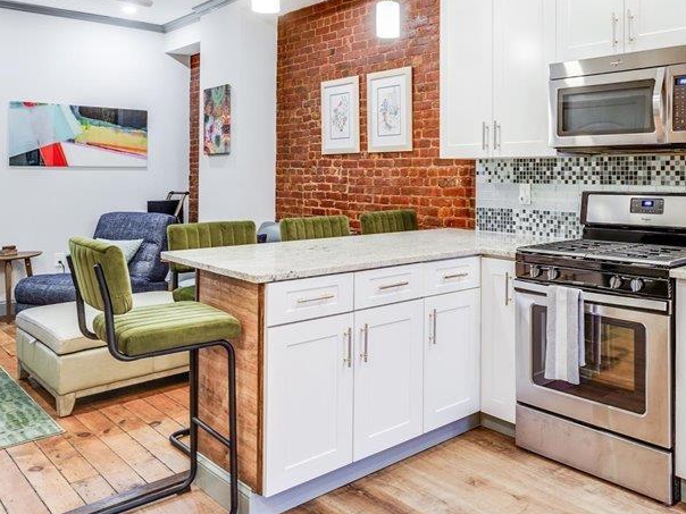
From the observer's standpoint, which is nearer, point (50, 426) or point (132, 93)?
point (50, 426)

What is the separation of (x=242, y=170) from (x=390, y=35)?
10.0ft

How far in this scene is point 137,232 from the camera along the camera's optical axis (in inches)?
232

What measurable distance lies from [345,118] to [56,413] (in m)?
2.60

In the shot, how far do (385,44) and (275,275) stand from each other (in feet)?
8.73

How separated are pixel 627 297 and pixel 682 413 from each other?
480 mm

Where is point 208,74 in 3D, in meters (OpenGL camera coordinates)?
(-1.21, 1.71, -6.00)

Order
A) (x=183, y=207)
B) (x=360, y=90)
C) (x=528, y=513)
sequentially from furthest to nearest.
(x=183, y=207), (x=360, y=90), (x=528, y=513)

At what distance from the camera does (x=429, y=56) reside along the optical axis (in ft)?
13.3

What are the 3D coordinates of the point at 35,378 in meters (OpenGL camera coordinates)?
(-1.77, -0.68, -4.30)

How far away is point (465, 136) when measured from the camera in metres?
3.45

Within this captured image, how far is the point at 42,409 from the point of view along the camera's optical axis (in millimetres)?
3963

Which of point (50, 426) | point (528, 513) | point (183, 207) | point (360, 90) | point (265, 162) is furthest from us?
point (183, 207)

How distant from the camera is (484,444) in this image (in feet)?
10.1

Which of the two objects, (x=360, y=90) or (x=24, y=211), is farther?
(x=24, y=211)

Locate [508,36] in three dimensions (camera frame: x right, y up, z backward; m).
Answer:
(0.87, 1.16, -3.12)

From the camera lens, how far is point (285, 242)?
3407mm

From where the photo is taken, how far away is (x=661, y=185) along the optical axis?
278 cm

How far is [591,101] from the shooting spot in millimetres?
2726

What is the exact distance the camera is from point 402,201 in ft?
14.5

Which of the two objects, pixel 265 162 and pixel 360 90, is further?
pixel 265 162

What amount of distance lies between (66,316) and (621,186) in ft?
10.7

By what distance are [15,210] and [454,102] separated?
14.8 feet
